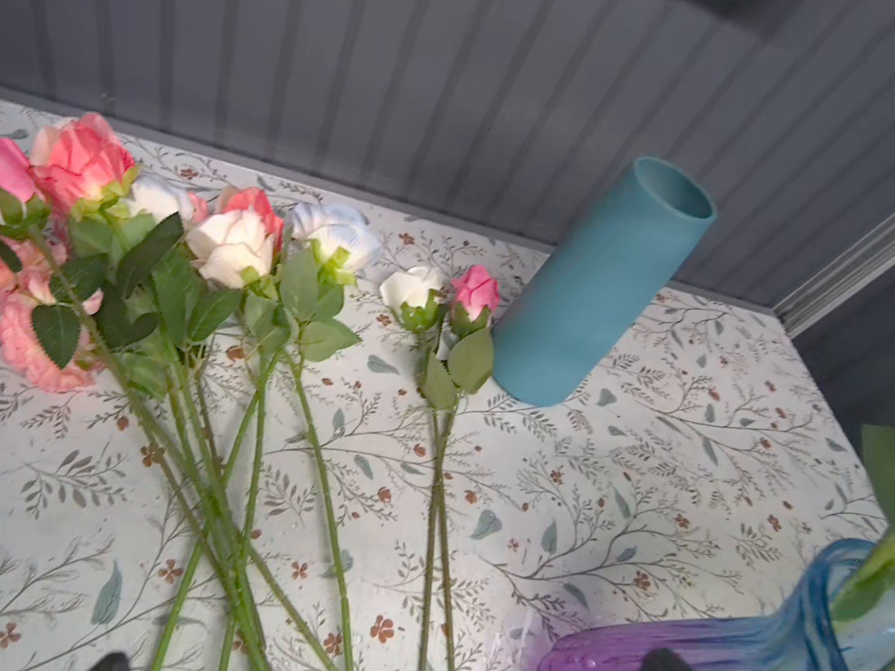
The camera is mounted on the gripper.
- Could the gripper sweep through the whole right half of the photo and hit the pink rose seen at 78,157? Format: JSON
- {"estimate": "no"}
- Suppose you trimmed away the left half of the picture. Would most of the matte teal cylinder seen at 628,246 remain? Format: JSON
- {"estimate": "yes"}
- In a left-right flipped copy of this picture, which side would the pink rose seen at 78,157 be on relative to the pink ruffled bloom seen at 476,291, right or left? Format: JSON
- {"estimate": "right"}
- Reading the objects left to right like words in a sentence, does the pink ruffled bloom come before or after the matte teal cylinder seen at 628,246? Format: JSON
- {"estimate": "before"}
